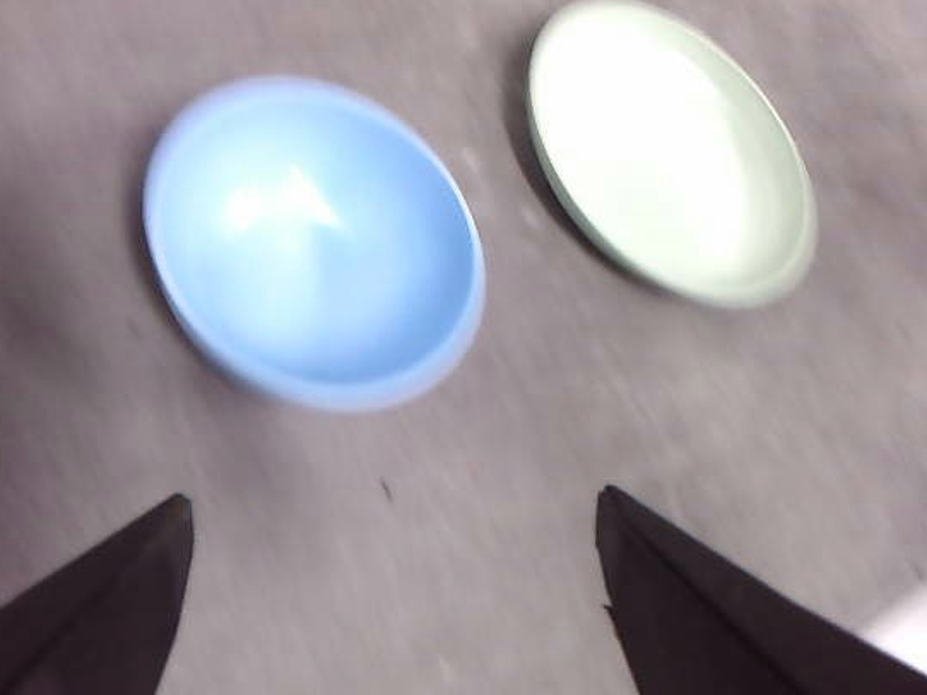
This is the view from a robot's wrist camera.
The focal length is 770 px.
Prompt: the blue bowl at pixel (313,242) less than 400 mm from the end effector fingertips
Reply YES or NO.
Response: YES

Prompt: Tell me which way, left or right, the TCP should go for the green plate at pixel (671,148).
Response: right

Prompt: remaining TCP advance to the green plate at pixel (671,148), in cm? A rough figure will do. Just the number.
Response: 40

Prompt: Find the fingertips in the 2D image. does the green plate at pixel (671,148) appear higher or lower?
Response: higher

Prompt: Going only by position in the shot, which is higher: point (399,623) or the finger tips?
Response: the finger tips

